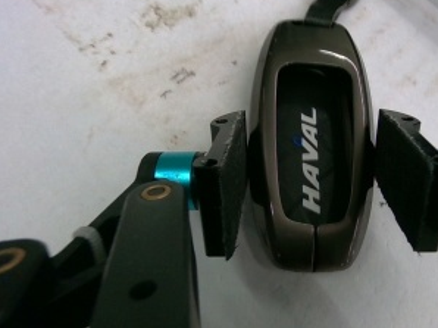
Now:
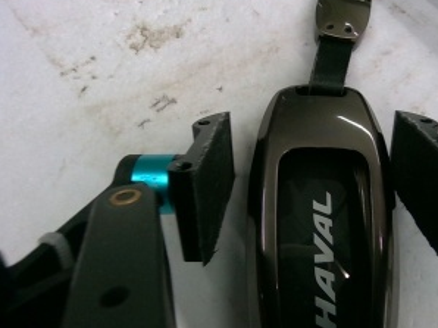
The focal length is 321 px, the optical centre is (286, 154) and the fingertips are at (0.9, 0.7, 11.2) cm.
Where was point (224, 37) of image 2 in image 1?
[234, 16]
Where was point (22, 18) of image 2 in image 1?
out of view
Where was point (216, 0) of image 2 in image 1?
out of view
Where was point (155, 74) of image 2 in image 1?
[172, 49]
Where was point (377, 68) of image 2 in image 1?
[373, 44]
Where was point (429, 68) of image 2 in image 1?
[417, 44]
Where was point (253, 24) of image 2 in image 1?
[260, 5]
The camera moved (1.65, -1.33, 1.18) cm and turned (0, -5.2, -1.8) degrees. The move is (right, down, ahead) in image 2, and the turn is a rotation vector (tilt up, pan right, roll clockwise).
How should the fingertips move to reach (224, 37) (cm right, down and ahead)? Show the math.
In image 1: (234, 16)
Lens distortion: small
With the camera's turn undone = (234, 16) rotated by (0, 5.2, 1.8) degrees = (268, 16)
Disparity in x = 268 − 224 = 44 px
Pixels from centre = 268 − 286 = -18 px
Depth = (focal length × move right − pixels from centre × move ahead) / disparity = (321 × 1.65 − (-18) × 1.18) / 44 = (529.65 − (-21.24)) / 44 = 550.89 / 44 = 12.5 cm
Right of the camera = (x − centre x) × depth / focal length = (224 − 286) × 12.5 / 321 = -2.4 cm
Down from the camera = (y − centre y) × depth / focal length = (37 − 154) × 12.5 / 321 = -4.6 cm
Offset = (right, down, depth) − fingertips = (-2.4, -4.6, 12.5) − (0.9, 0.7, 11.2) = (-3.3, -5.3, 1.3) cm
Between the fingers? no
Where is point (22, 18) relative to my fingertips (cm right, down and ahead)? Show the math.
In image 1: out of view, so can't triangulate
Depth ≈ 12.8 cm
Right of the camera = (x − centre x) × depth / focal length = (22 − 286) × 12.8 / 321 = -10.5 cm
Down from the camera = (y − centre y) × depth / focal length = (18 − 154) × 12.8 / 321 = -5.4 cm
Offset = (right, down, depth) − fingertips = (-10.5, -5.4, 12.8) − (0.9, 0.7, 11.2) = (-11.4, -6.1, 1.6) cm
Between the fingers? no
